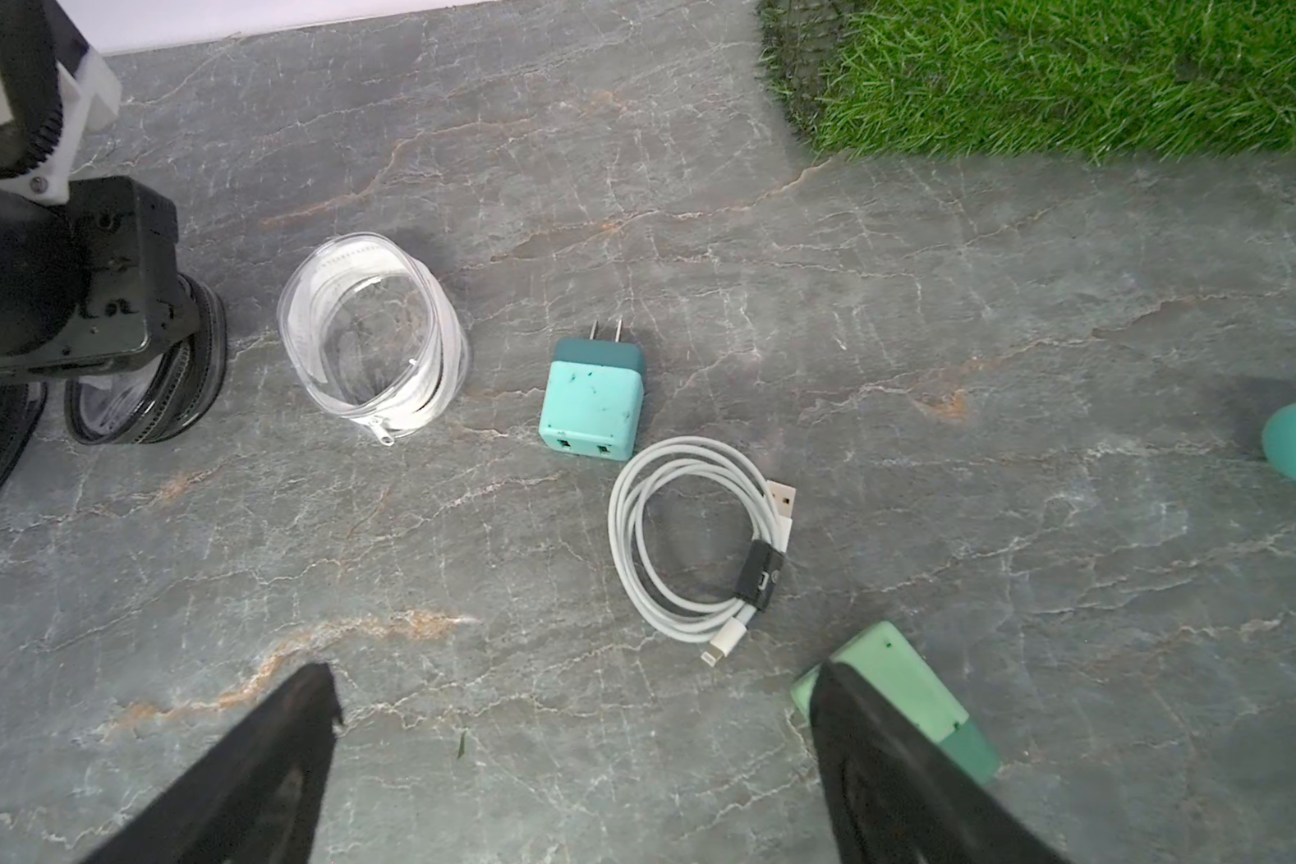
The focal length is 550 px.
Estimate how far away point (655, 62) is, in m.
0.36
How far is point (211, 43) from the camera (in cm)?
48.4
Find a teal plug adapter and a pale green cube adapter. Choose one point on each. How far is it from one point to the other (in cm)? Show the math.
Teal plug adapter: at (595, 373), depth ≈ 24.6 cm
Pale green cube adapter: at (880, 654), depth ≈ 18.4 cm
Difference in the image plane ≈ 12.8 cm
Depth difference = 24.6 - 18.4 = 6.2 cm
Distance = sqrt(difference in the image plane^2 + depth difference^2) = sqrt(12.8^2 + 6.2^2) = 14.2 cm
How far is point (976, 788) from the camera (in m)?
0.07
